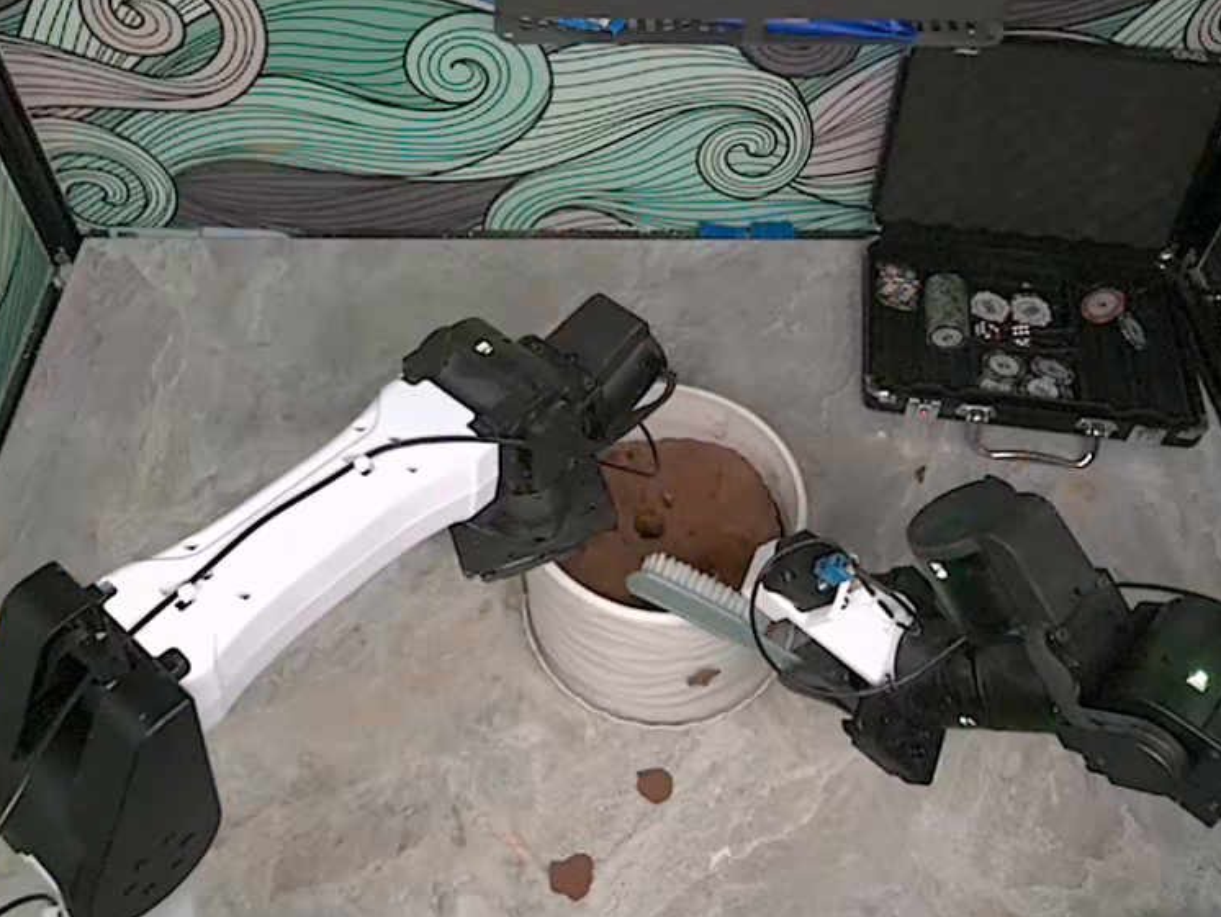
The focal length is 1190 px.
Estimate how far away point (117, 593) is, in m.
0.470
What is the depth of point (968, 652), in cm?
60.9
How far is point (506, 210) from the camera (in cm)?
125.8
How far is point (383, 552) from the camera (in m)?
0.532
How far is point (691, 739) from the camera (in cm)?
89.8
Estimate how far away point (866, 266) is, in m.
1.186
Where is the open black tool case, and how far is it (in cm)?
(1028, 290), 117.7 cm
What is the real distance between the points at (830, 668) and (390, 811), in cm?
38.5
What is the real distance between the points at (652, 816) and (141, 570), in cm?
51.0
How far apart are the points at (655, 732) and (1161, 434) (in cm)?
52.4
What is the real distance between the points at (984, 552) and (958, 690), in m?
0.094
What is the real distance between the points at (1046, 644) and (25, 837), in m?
0.438
